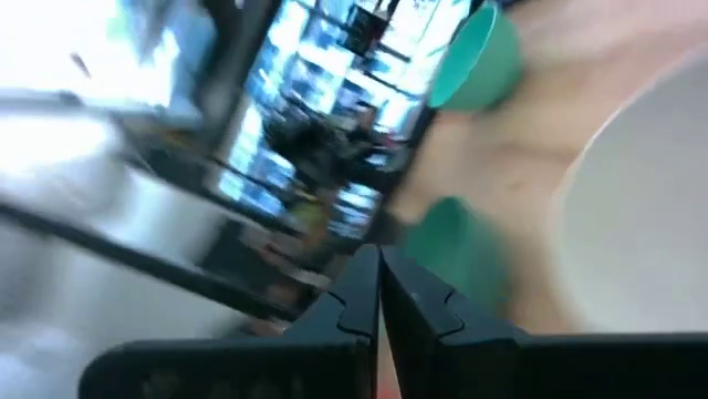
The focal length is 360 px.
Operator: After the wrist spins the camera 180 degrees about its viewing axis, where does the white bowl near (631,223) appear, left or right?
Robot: Left
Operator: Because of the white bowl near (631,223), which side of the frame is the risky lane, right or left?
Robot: Right
